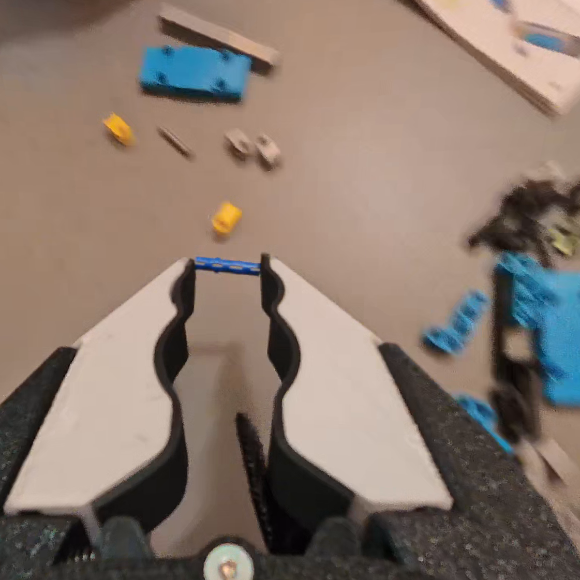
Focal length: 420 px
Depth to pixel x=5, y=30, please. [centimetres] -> Approx. 23cm
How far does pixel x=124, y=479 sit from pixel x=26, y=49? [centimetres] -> Approx. 27cm
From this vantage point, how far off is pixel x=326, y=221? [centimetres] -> Approx. 21cm
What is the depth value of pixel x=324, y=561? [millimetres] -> Approx. 52mm
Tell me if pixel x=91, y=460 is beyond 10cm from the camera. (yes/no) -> No
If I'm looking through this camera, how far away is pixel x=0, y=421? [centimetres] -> Approx. 7cm
